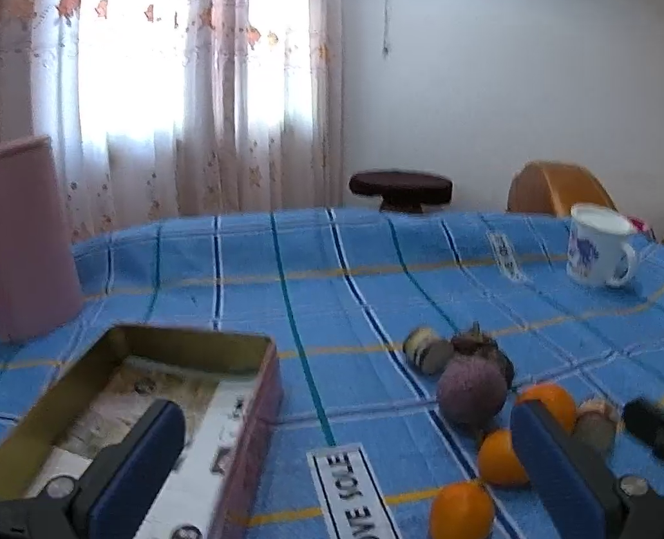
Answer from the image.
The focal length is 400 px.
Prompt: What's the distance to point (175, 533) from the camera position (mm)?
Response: Around 169 millimetres.

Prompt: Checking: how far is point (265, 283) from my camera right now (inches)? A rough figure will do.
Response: Approximately 18 inches.

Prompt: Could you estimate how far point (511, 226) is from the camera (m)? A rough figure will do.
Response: It's about 0.55 metres away.

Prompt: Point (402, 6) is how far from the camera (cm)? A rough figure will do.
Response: I'd estimate 222 centimetres.

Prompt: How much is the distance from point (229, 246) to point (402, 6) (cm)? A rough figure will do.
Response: Somewhere around 255 centimetres.

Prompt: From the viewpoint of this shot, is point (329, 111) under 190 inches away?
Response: yes

